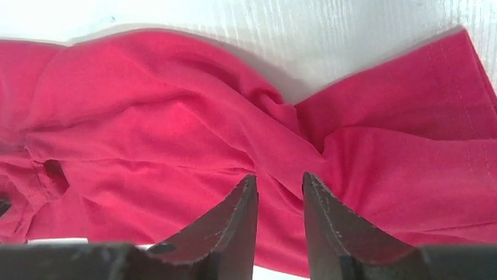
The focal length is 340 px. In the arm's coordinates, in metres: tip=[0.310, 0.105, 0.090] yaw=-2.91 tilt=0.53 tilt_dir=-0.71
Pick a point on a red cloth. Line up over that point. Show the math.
Red cloth: at (129, 130)
Where the gripper would land: (318, 114)
Error right in the image ~ -0.145 m
Error up in the image ~ -0.030 m
Image right, in the arm's axes = (cos(yaw), sin(yaw)) = (cos(-2.91), sin(-2.91)) = (-0.973, -0.230)
Image up, in the arm's axes = (-sin(yaw), cos(yaw)) = (0.230, -0.973)
Move = error right * image right + error up * image up = -0.145 * (-0.973, -0.230) + (-0.030) * (0.230, -0.973) = (0.134, 0.063) m
Goal = tip + move = (0.310, 0.105) + (0.134, 0.063) = (0.444, 0.168) m
Distance to move = sqrt(0.134**2 + 0.063**2) = 0.148 m
Lined up to begin with (within 0.02 m)? 0.148 >= 0.02, so no
